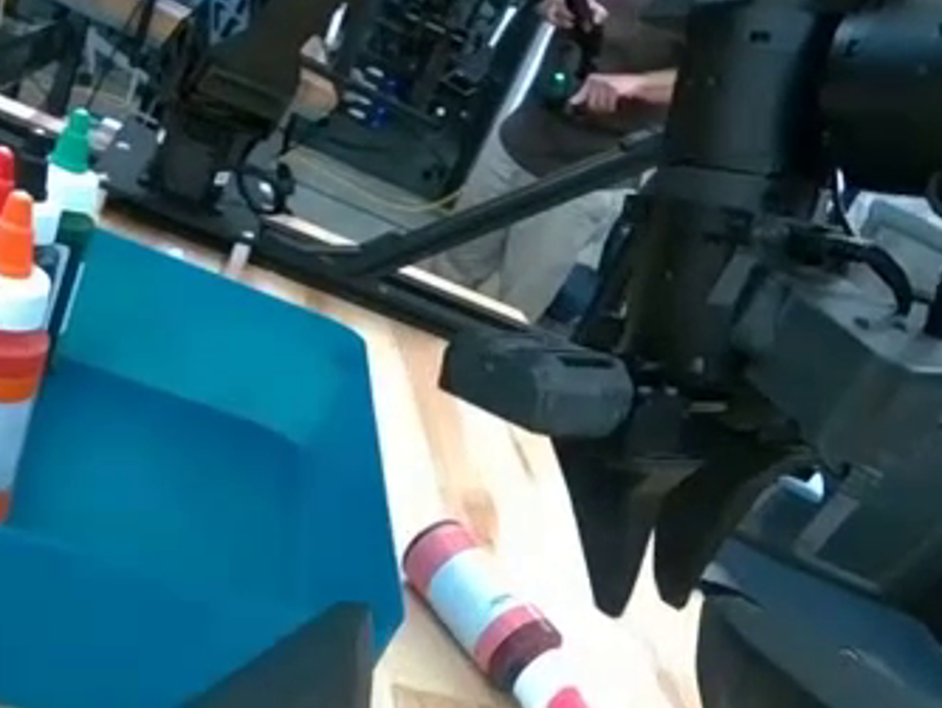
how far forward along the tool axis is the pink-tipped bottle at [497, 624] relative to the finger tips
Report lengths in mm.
244 millimeters
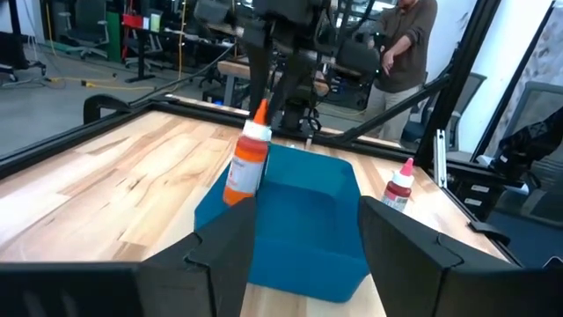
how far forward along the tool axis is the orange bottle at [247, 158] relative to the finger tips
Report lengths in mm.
191 millimeters
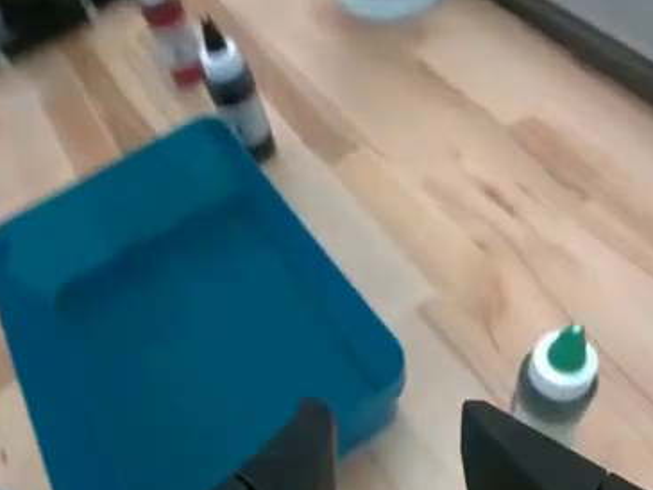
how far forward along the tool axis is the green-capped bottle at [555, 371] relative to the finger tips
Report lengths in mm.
129 millimeters
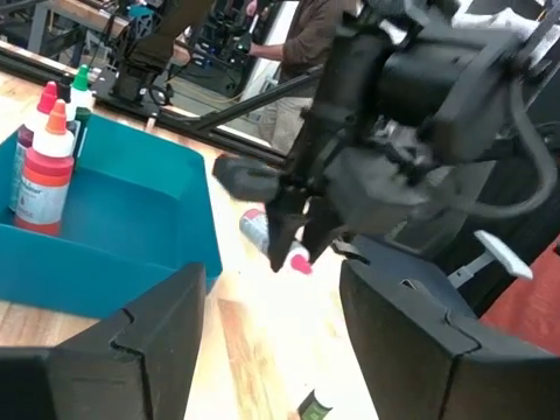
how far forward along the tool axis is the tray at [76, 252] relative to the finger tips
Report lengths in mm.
122 millimeters
